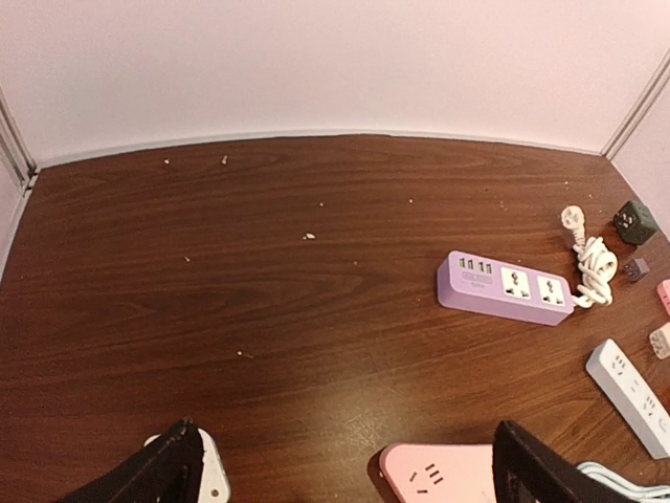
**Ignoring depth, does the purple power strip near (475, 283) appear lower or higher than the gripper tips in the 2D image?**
higher

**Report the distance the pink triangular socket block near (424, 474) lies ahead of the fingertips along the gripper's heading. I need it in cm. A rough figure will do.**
7 cm

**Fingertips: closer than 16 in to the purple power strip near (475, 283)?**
yes

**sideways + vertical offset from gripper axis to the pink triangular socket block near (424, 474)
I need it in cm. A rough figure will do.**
right 6 cm; down 14 cm

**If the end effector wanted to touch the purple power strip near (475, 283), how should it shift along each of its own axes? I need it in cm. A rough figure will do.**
right 13 cm; down 7 cm; forward 23 cm

